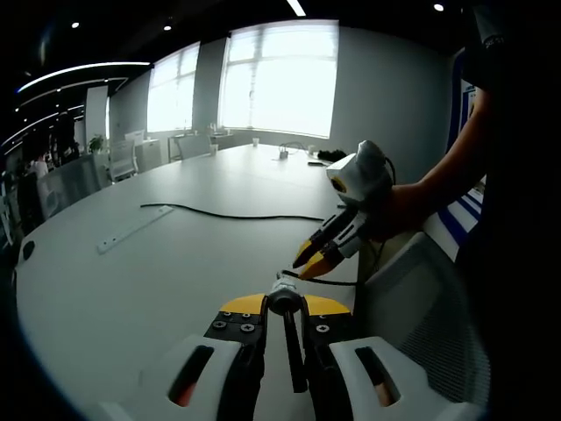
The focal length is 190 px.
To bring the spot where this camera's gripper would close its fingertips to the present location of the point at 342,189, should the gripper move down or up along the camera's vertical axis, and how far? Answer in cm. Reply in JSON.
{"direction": "up", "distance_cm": 9.0}

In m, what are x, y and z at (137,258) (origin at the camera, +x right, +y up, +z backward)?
(-0.343, -0.108, -0.326)

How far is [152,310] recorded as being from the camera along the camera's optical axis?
0.747 ft

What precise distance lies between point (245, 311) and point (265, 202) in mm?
582

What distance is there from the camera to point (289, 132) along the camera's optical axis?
2.400 m

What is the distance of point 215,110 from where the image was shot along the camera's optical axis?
2707 millimetres

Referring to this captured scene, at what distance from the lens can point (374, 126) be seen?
1897 millimetres

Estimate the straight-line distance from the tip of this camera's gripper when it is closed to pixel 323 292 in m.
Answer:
0.241

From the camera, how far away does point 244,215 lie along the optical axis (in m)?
0.561

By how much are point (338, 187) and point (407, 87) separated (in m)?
2.417

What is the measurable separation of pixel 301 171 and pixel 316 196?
0.375m

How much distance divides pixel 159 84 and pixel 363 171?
503.2cm

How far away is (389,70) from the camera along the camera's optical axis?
1491 mm

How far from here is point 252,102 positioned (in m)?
2.459

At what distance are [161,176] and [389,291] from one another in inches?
42.55

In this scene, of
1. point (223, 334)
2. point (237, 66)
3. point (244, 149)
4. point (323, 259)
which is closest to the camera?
point (223, 334)

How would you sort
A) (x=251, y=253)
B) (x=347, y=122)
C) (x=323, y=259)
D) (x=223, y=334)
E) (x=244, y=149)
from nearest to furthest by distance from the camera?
1. (x=223, y=334)
2. (x=323, y=259)
3. (x=251, y=253)
4. (x=244, y=149)
5. (x=347, y=122)

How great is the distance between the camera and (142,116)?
3345 mm

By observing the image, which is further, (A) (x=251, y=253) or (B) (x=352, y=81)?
(B) (x=352, y=81)

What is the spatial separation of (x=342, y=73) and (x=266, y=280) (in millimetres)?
2480

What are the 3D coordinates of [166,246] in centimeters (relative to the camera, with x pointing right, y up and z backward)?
(-28.7, -8.4, -38.3)

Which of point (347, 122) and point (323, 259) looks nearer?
point (323, 259)

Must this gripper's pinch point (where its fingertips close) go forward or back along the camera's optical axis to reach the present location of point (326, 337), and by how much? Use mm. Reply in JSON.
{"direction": "back", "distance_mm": 50}

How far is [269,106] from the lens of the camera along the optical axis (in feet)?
7.894

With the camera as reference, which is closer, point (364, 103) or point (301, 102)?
point (364, 103)

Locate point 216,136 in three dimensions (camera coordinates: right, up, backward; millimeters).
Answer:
(-1041, 1193, -2607)

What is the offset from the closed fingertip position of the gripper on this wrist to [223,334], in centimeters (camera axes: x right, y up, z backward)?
(-3.0, 0.4, 4.9)
